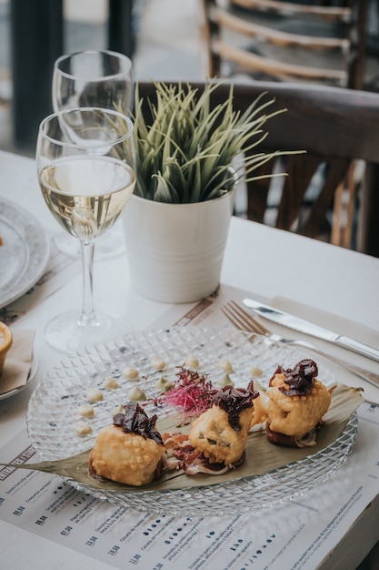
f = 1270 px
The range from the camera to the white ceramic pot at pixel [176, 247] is 118.2 centimeters.
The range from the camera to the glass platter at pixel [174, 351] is 112.5 centimeters.
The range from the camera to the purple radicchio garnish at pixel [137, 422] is 97.2 centimeters.
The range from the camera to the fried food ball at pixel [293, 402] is 100.2 centimeters.
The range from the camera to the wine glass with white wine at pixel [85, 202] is 108.3 centimeters.
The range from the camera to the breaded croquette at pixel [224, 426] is 98.0 centimeters.
